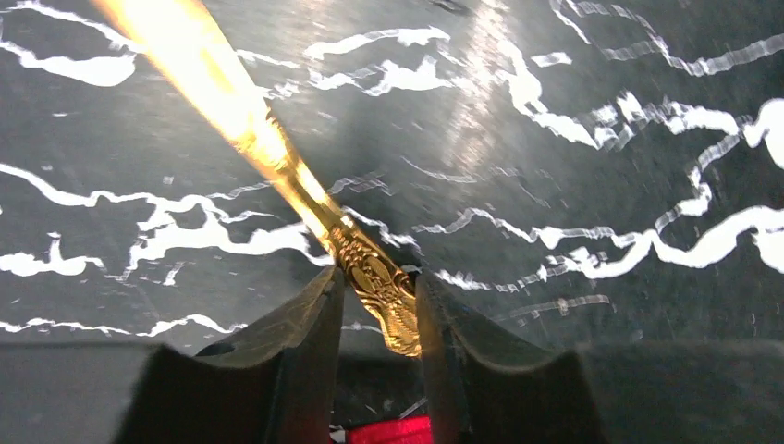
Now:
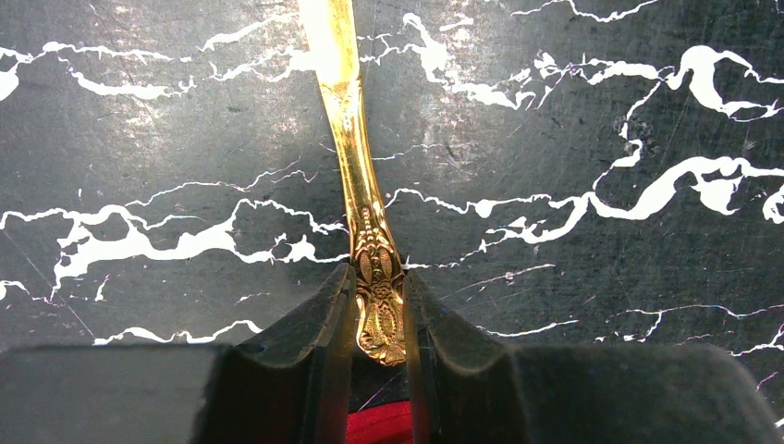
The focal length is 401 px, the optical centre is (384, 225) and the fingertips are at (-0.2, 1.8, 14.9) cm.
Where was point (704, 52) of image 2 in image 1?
[781, 107]
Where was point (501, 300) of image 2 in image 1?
[552, 328]
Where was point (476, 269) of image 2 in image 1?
[534, 297]
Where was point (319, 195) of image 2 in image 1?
[396, 208]
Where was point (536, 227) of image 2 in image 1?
[596, 260]
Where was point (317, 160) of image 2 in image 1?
[399, 174]
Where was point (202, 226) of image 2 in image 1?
[278, 224]
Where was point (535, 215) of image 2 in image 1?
[597, 248]
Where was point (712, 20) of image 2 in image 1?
out of view
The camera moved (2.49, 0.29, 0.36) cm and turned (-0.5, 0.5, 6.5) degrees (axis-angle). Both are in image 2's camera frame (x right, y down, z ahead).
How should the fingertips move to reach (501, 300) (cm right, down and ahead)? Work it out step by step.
Match in image 1: (552, 328)
Lens distortion: small
Corrected for the turn = (552, 328) rotated by (0.5, -0.5, -6.5) degrees = (558, 305)
Parallax in x = 558 - 501 = 57 px
Pixels from centre = 558 - 384 = 174 px
Depth = (focal length * move right - pixels from centre * move ahead) / parallax = (401 * 2.49 - 174 * 0.36) / 57 = (998.49 - 62.64) / 57 = 935.85 / 57 = 16.4 cm
Right of the camera = (x - centre x) * depth / focal length = (501 - 384) * 16.4 / 401 = 4.8 cm
Down from the camera = (y - centre y) * depth / focal length = (300 - 225) * 16.4 / 401 = 3.1 cm
Offset = (right, down, depth) - fingertips = (4.8, 3.1, 16.4) - (-0.2, 1.8, 14.9) = (5.0, 1.3, 1.5) cm
Would the fingertips close on that exact spot? no
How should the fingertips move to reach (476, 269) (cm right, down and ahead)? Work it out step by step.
Match in image 1: (534, 297)
Lens distortion: small
Corrected for the turn = (534, 297) rotated by (0.5, -0.5, -6.5) degrees = (537, 276)
Parallax in x = 537 - 476 = 61 px
Pixels from centre = 537 - 384 = 153 px
Depth = (focal length * move right - pixels from centre * move ahead) / parallax = (401 * 2.49 - 153 * 0.36) / 61 = (998.49 - 55.08) / 61 = 943.41 / 61 = 15.5 cm
Right of the camera = (x - centre x) * depth / focal length = (476 - 384) * 15.5 / 401 = 3.6 cm
Down from the camera = (y - centre y) * depth / focal length = (269 - 225) * 15.5 / 401 = 1.7 cm
Offset = (right, down, depth) - fingertips = (3.6, 1.7, 15.5) - (-0.2, 1.8, 14.9) = (3.8, -0.1, 0.6) cm
Would the fingertips close on that exact spot? maybe
